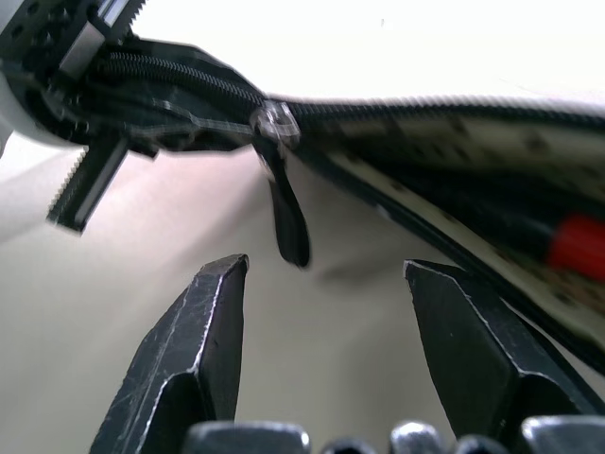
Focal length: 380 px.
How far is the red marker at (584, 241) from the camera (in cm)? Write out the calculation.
True span ≈ 1.3 cm
Edge pixels: (575, 271), (591, 219)
Span in pixels = √((591 - 575)² + (271 - 219)²) = 54 px
Distance = focal length × true span / span in pixels = 380 × 1.3 / 54 = 9.1 cm
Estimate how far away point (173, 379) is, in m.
0.058
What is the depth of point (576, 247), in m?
0.084
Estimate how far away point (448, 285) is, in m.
0.084
